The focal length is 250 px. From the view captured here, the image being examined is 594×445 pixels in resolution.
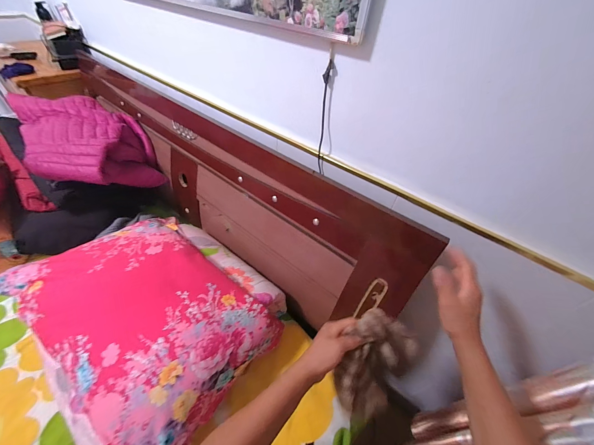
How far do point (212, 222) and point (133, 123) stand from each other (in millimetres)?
547

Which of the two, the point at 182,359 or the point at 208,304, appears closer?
the point at 182,359

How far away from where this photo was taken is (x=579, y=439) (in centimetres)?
34.0

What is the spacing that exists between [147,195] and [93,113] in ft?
1.213

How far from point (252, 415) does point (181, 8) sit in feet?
3.376

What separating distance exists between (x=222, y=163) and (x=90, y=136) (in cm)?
50.6

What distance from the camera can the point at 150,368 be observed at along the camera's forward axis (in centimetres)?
53.6

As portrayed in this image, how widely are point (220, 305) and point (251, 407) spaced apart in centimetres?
35.4

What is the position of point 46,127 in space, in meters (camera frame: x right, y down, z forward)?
(-0.902, -0.345, 0.903)

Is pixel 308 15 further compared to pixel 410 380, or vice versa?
pixel 410 380

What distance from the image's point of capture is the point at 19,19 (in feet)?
5.488

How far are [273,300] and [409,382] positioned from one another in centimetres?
74.2

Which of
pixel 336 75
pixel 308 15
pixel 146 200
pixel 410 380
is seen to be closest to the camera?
pixel 308 15

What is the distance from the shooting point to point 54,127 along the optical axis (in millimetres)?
904

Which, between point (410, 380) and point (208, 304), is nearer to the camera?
point (208, 304)

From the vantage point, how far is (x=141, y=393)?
0.514 metres

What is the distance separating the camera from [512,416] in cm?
32.7

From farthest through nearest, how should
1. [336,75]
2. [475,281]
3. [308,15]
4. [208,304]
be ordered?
[208,304], [336,75], [308,15], [475,281]

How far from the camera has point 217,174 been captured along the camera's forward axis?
884 mm

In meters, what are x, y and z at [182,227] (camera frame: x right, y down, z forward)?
(-0.439, 0.017, 0.960)

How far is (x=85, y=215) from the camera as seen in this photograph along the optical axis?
3.191 ft

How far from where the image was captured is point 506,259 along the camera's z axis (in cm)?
52.3

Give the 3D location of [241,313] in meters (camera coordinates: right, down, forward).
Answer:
(-0.148, 0.244, 0.665)
